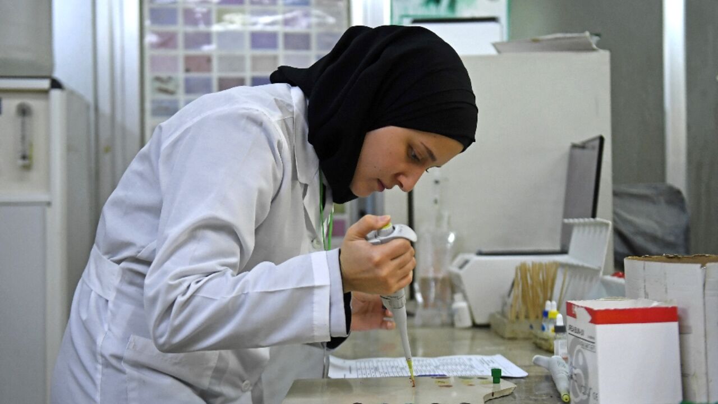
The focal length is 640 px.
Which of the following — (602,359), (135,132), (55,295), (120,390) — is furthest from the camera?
(135,132)

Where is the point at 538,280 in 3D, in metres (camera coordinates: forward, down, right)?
(1.88, 0.23, 0.52)

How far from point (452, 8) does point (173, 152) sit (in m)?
2.03

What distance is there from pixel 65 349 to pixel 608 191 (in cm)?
178

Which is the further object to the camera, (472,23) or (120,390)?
(472,23)

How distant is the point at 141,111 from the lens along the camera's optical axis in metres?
2.71

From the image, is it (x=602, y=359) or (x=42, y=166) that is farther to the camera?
(x=42, y=166)

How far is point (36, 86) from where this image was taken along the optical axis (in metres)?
2.03

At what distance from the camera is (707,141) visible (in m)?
2.69

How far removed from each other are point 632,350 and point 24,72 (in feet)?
6.52

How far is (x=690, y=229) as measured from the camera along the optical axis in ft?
8.27

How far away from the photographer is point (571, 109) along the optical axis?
2252mm

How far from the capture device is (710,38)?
106 inches

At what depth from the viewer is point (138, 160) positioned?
1119mm

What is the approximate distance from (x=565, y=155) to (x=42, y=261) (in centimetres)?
177

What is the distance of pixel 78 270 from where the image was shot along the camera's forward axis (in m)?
2.30

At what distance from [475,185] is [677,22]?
128cm

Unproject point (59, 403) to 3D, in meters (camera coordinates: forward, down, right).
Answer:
(1.14, 0.36, -0.53)

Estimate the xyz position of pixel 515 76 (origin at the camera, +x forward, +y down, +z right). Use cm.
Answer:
(226, -44, 55)

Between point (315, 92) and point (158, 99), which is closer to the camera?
point (315, 92)

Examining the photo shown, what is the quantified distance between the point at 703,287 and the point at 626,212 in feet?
5.69

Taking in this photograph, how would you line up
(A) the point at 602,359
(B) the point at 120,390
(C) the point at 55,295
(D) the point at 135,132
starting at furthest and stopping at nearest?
(D) the point at 135,132
(C) the point at 55,295
(B) the point at 120,390
(A) the point at 602,359

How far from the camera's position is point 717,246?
2.65 meters
